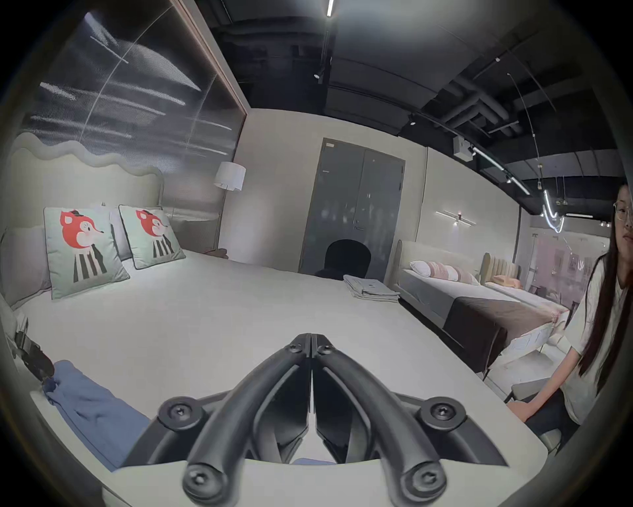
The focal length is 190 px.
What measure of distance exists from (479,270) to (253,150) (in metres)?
5.04

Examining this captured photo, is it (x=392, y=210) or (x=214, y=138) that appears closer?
(x=214, y=138)

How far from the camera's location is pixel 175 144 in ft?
4.12

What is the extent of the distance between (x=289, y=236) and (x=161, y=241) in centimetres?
206.5

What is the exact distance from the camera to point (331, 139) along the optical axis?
2663mm

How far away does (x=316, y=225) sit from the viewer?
9.396ft

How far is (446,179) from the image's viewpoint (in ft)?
9.24

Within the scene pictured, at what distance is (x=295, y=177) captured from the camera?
8.955 feet

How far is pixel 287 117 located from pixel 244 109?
750 millimetres

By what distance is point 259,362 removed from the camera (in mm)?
401

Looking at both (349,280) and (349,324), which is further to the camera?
(349,280)

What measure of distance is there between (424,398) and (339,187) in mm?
2841

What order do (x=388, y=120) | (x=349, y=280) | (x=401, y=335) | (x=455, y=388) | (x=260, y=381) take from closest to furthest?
(x=260, y=381), (x=455, y=388), (x=401, y=335), (x=349, y=280), (x=388, y=120)

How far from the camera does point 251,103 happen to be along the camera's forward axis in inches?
99.63

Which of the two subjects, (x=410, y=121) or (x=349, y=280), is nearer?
(x=349, y=280)

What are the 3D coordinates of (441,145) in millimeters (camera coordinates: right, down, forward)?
(2460, -2144, 2758)

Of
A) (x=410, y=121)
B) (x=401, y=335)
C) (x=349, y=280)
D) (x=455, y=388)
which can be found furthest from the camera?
(x=410, y=121)

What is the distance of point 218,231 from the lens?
272.6 cm

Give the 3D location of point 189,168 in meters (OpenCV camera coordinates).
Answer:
(-1.414, -0.954, 1.639)

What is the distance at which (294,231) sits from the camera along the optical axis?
2853 mm

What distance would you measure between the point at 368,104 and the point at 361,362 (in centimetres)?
302.6

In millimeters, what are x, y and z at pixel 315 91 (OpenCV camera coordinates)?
(-23, -2880, 2503)

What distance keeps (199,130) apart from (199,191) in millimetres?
758
